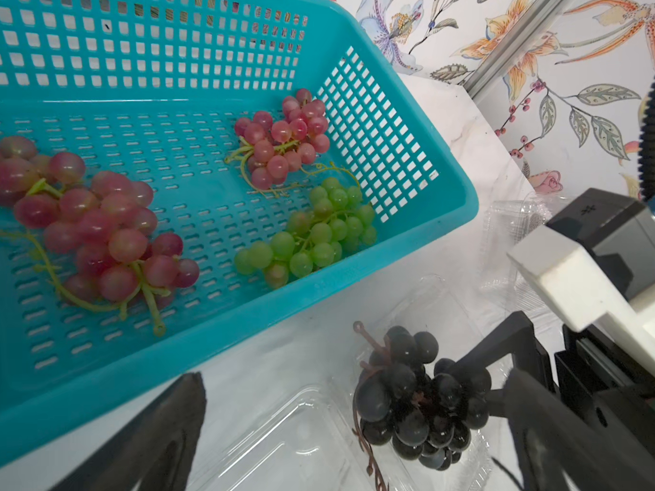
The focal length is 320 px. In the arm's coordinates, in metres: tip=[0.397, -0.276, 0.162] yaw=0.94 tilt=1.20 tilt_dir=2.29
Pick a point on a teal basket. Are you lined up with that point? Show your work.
Teal basket: at (89, 45)
Going straight down, the gripper lands at: (233, 440)
Offset right in the picture ≈ -0.164 m
Offset up in the picture ≈ 0.215 m
Picture right, in the arm's axes = (cos(yaw), sin(yaw)) = (cos(0.94), sin(0.94)) = (0.590, 0.808)
Picture up, in the arm's axes = (-sin(yaw), cos(yaw)) = (-0.808, 0.590)
Move = offset right × picture right + offset up × picture up = -0.164 × (0.590, 0.808) + 0.215 × (-0.808, 0.590) = (-0.270, -0.006) m
Goal = tip + move = (0.397, -0.276) + (-0.270, -0.006) = (0.127, -0.282) m
Length of the move = √((-0.270)² + (-0.006)²) = 0.270 m
Lined up (within 0.02 m)? 0.270 ≥ 0.02, so no
